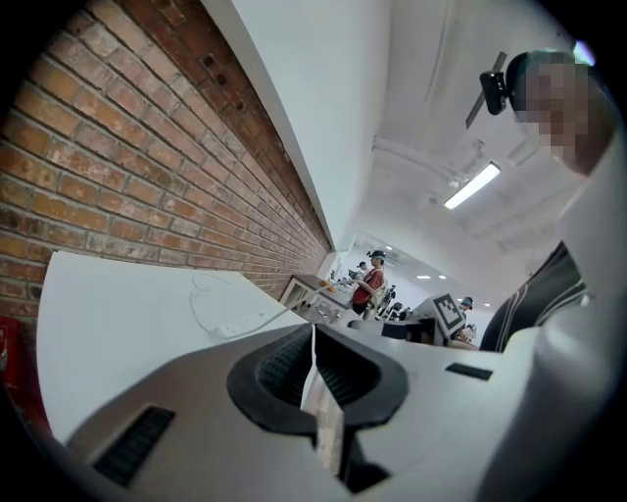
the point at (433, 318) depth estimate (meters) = 0.172
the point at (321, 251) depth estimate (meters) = 2.611
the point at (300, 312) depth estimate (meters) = 2.811
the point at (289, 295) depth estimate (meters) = 1.885
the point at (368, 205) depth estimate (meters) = 3.270
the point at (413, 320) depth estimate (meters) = 0.208
